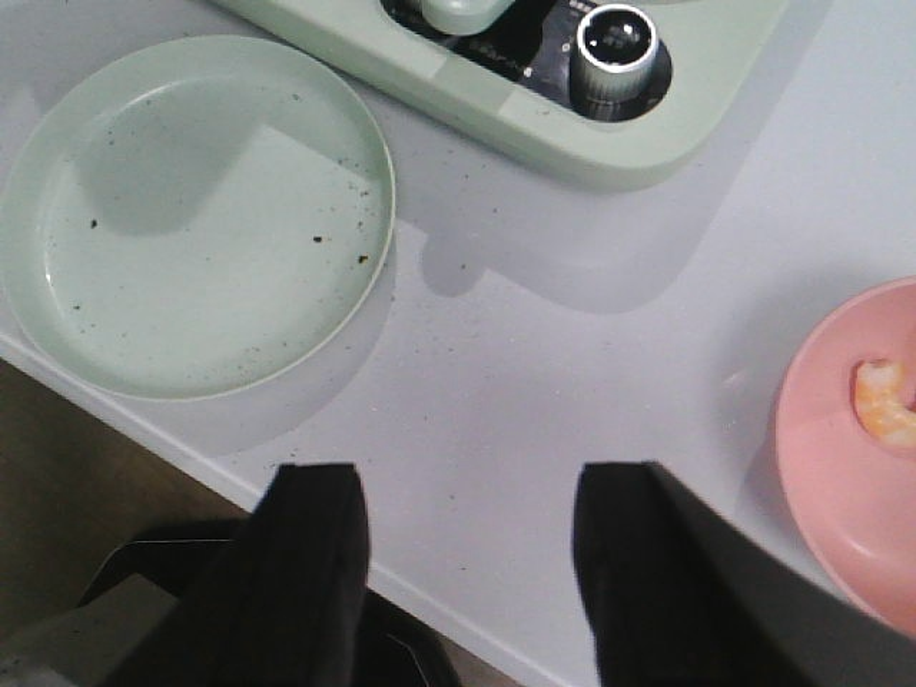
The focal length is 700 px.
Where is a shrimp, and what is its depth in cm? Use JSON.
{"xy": [882, 414], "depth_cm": 28.8}
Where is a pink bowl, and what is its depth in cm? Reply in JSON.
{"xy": [850, 485], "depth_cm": 28.9}
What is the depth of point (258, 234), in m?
0.340
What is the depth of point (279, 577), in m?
0.084
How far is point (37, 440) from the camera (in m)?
1.227
